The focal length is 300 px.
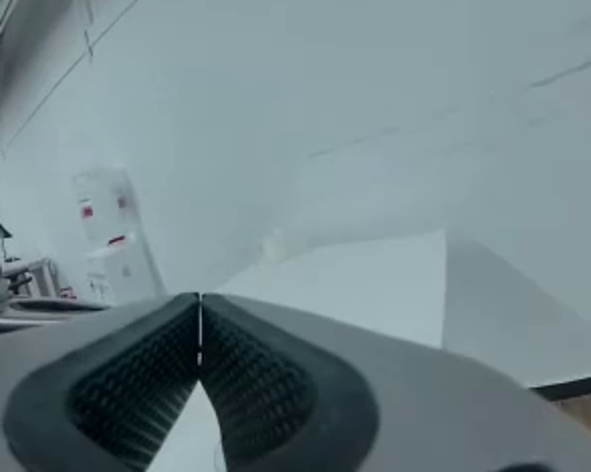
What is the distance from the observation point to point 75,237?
6.300 feet

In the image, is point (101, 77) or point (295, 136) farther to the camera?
point (101, 77)

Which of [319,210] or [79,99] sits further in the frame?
[79,99]

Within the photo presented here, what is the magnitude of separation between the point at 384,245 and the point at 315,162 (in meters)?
0.344

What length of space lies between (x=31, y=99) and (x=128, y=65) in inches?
56.87

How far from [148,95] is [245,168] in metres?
0.633

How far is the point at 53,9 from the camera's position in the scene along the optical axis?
1.277 metres

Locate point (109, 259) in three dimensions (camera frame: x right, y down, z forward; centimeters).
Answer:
(-90.4, 16.5, 138.2)

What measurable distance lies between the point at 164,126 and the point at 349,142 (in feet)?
2.755

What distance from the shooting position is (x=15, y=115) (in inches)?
75.88

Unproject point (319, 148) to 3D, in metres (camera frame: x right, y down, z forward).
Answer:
(0.088, -0.286, 1.012)

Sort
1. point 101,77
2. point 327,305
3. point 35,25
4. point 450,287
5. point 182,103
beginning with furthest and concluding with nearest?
point 35,25 → point 101,77 → point 182,103 → point 450,287 → point 327,305

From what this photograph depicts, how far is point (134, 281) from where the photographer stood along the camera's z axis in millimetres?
1510

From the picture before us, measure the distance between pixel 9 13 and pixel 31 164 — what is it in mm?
1359

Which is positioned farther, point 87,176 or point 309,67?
point 87,176

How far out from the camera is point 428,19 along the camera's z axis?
29.09 inches

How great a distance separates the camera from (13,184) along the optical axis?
7.603 feet

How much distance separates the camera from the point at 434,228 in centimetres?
96.2

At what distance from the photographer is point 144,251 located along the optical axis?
155.4 cm

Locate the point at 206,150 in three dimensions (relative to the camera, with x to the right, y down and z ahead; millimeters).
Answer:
(-360, -344, 1189)

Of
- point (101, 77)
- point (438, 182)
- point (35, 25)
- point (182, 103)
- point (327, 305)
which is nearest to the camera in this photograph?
point (327, 305)

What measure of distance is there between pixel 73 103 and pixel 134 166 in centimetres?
73.8

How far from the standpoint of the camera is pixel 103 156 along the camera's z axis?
4.891 feet
